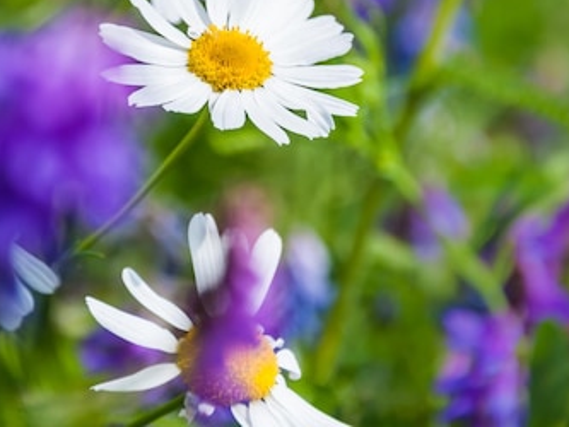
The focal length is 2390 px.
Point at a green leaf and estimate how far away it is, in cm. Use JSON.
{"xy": [530, 101], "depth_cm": 39.5}
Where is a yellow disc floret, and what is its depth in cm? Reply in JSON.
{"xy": [228, 368], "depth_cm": 32.3}
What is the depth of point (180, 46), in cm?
34.2
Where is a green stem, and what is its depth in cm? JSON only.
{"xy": [144, 188], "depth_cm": 33.2}
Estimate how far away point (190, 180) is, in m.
0.54
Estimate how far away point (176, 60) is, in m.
0.34
